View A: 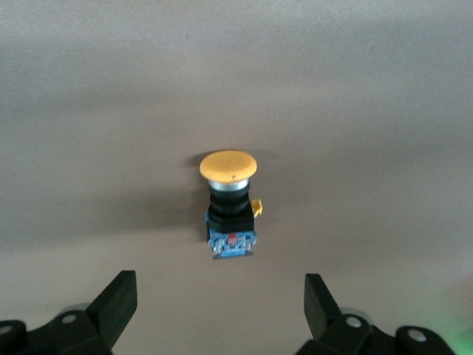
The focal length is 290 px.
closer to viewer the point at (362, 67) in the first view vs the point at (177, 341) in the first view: The point at (362, 67) in the first view
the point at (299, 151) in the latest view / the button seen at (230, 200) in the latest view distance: 6.7 centimeters
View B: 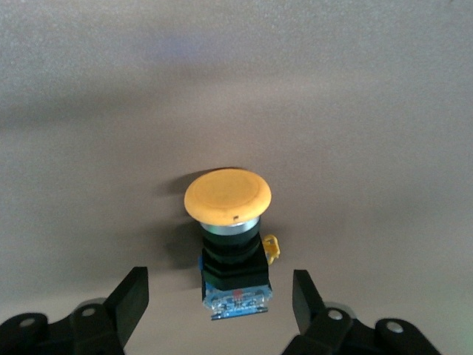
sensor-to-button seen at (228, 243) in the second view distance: 13.0 centimeters
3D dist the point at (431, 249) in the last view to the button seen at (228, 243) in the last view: 15.0 centimeters
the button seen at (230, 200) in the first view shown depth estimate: 20.0 centimeters
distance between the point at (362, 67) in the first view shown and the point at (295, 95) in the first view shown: 4.9 centimeters
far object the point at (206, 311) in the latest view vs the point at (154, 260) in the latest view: The point at (206, 311) in the latest view
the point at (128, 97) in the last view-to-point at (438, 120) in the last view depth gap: 2.3 centimeters
